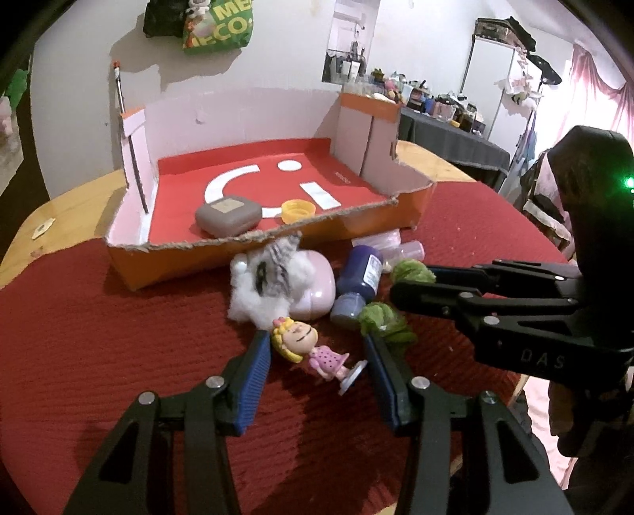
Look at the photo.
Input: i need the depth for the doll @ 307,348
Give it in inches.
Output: About 4.3 inches
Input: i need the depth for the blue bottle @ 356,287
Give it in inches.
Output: About 5.8 inches
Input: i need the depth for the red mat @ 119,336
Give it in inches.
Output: About 4.7 inches
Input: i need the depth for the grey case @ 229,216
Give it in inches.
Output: About 6.9 inches
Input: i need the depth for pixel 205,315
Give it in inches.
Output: About 5.6 inches
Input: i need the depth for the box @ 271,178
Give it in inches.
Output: About 10.8 inches
